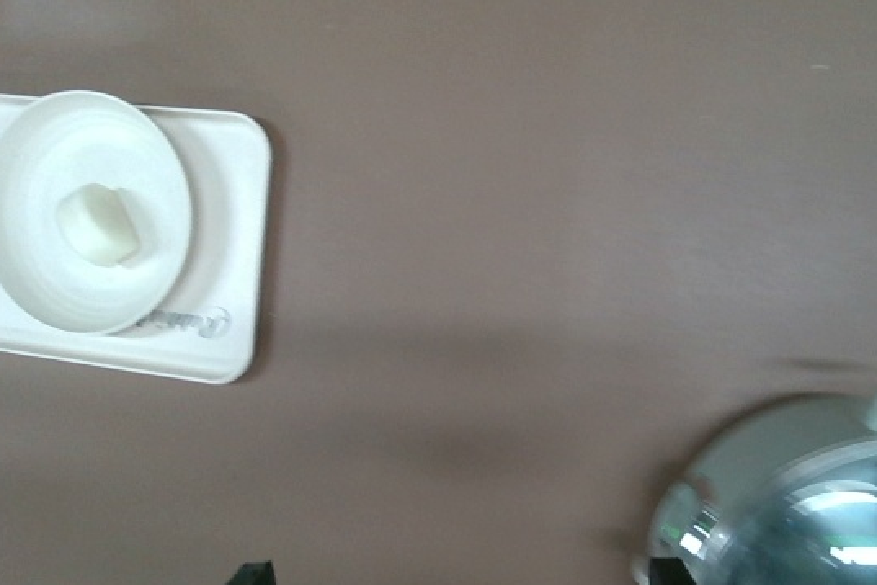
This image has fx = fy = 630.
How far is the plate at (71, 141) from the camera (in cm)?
52.2
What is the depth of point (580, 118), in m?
0.467
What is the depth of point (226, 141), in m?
0.512
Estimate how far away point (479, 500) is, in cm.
49.7
